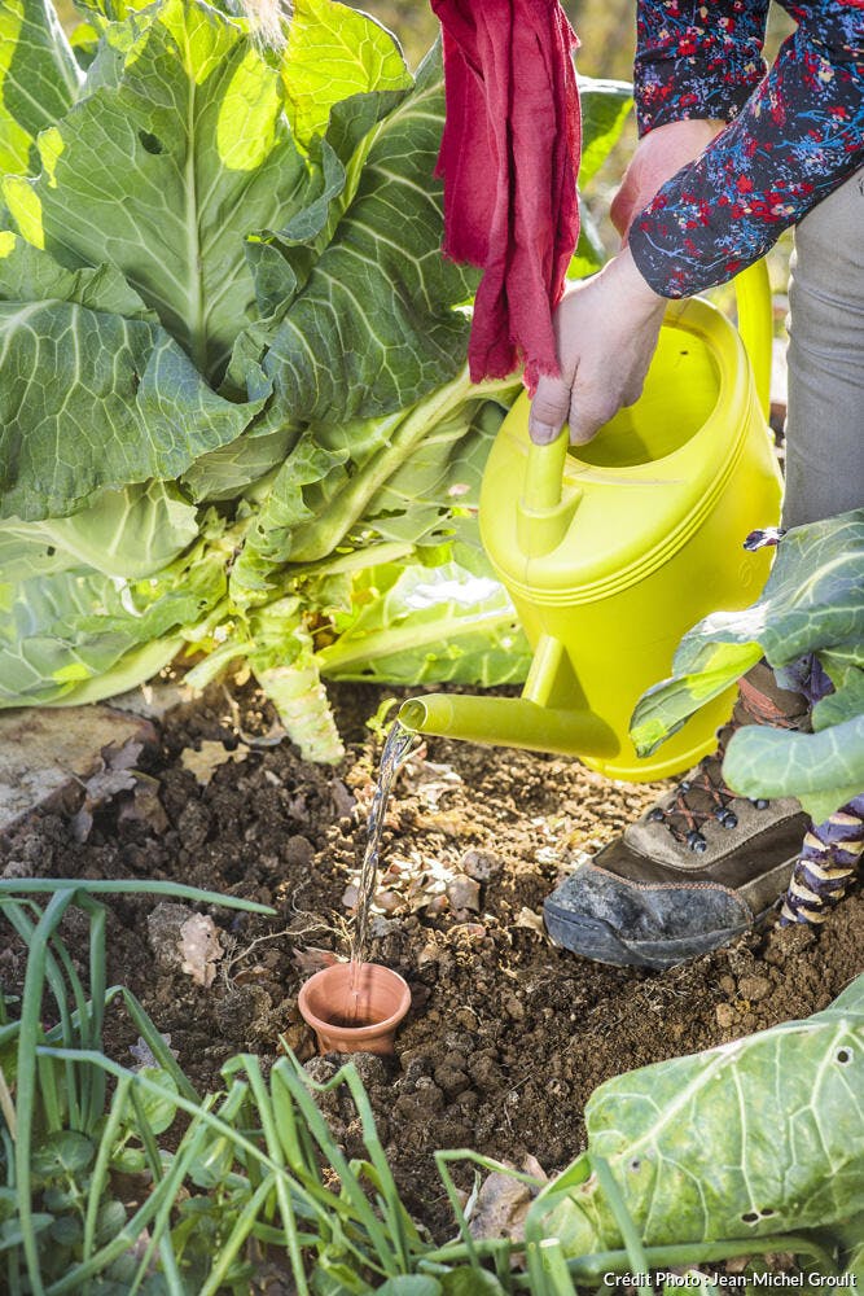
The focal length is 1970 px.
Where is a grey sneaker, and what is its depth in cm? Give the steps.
Location: (687, 861)
Edge pixels: (596, 957), (806, 705)
Apparent size = √((806 − 596)² + (957 − 705)²) = 328 px
True size ≈ 25.2 cm
Distance = focal length × true size / apparent size = 1970 × 25.2 / 328 = 151.4 cm
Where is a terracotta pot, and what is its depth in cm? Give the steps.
Location: (354, 1007)
Edge pixels: (299, 1008), (409, 1006)
Apparent size = √((409 − 299)² + (1008 − 1006)²) = 110 px
True size ≈ 8.1 cm
Distance = focal length × true size / apparent size = 1970 × 8.1 / 110 = 145.1 cm
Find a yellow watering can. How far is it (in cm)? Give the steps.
Location: (628, 543)
Edge pixels: (531, 745), (761, 263)
Apparent size = √((761 − 531)² + (745 − 263)²) = 534 px
True size ≈ 40.9 cm
Distance = focal length × true size / apparent size = 1970 × 40.9 / 534 = 150.9 cm
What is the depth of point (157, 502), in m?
1.600
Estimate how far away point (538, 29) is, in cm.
133.9
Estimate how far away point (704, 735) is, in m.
1.638
